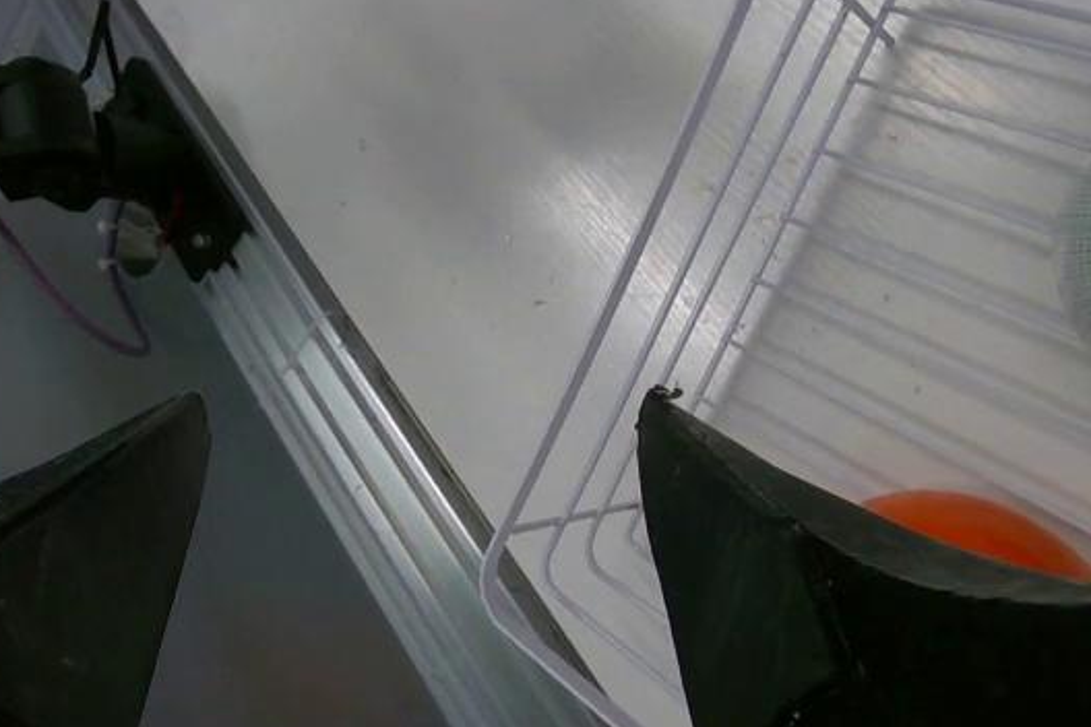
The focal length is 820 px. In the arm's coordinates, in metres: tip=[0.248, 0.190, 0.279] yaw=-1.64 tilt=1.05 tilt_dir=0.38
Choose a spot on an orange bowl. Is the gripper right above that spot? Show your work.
Orange bowl: pixel (965, 523)
Where the gripper would land: (803, 365)
Gap right in the image ≈ 0.066 m
Gap up in the image ≈ -0.053 m
Image right, in the arm's axes = (cos(yaw), sin(yaw)) = (cos(-1.64), sin(-1.64)) = (-0.069, -0.998)
Image up, in the arm's axes = (-sin(yaw), cos(yaw)) = (0.998, -0.069)
Move = gap right · image right + gap up · image up = 0.066 · (-0.069, -0.998) + (-0.053) · (0.998, -0.069) = (-0.057, -0.062) m
Target = tip + move = (0.248, 0.190) + (-0.057, -0.062) = (0.191, 0.128) m
Length of the move = √((-0.057)² + (-0.062)²) = 0.084 m
Lined up (within 0.02 m)? 0.084 ≥ 0.02, so no
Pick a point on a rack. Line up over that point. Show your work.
Rack: pixel (837, 271)
Where the gripper would land: (803, 365)
Gap right in the image ≈ 0.015 m
Gap up in the image ≈ 0.042 m
Image right, in the arm's axes = (cos(yaw), sin(yaw)) = (cos(-1.64), sin(-1.64)) = (-0.069, -0.998)
Image up, in the arm's axes = (-sin(yaw), cos(yaw)) = (0.998, -0.069)
Move = gap right · image right + gap up · image up = 0.015 · (-0.069, -0.998) + 0.042 · (0.998, -0.069) = (0.041, -0.018) m
Target = tip + move = (0.248, 0.190) + (0.041, -0.018) = (0.289, 0.172) m
Length of the move = √(0.041² + (-0.018)²) = 0.045 m
Lined up to begin with (within 0.02 m)? 0.045 ≥ 0.02, so no
